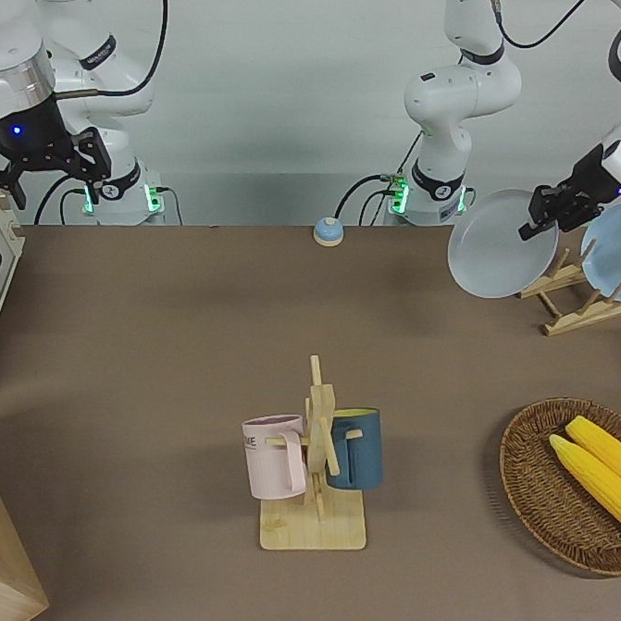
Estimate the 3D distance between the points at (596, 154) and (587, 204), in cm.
8.3
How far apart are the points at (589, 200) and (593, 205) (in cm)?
3.6
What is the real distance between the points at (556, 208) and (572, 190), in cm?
4.2
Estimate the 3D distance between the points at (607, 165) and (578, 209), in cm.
13.3
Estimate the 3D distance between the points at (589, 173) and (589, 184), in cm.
1.5
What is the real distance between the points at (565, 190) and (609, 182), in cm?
5.6
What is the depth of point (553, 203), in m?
0.846
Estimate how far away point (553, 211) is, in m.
0.861
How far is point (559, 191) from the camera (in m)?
0.822
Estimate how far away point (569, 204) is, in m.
0.832
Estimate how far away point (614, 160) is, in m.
0.714
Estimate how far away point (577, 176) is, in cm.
80.3
